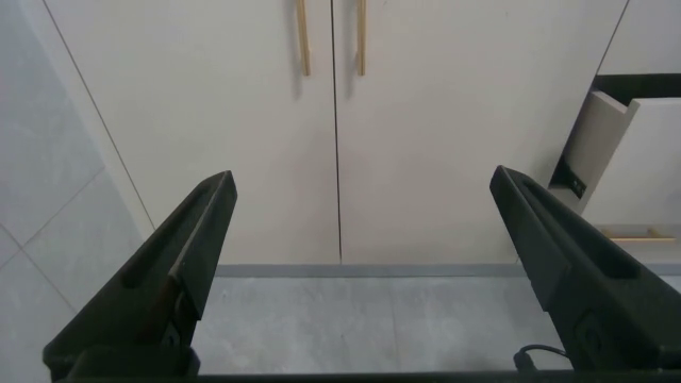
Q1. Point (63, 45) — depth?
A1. The camera is 20.1 in from point (63, 45).

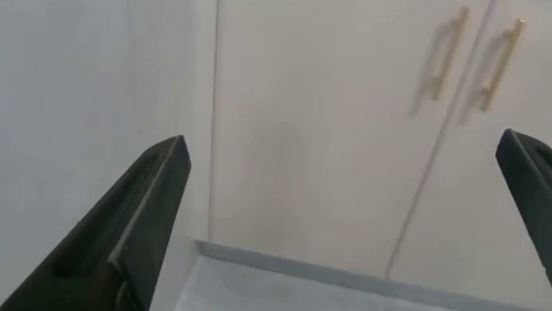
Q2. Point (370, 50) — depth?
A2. The camera is 25.6 in from point (370, 50).

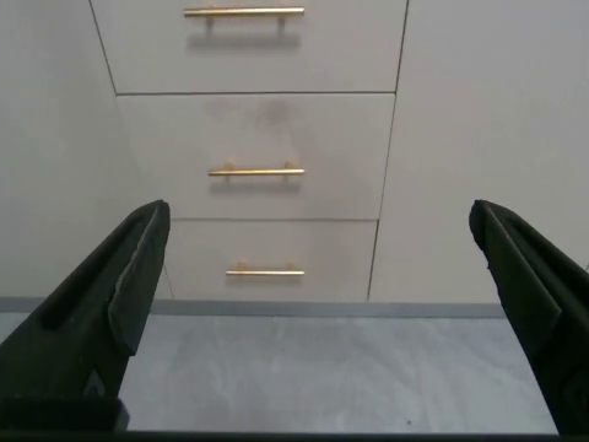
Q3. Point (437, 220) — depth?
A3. The camera is 26.4 in from point (437, 220).

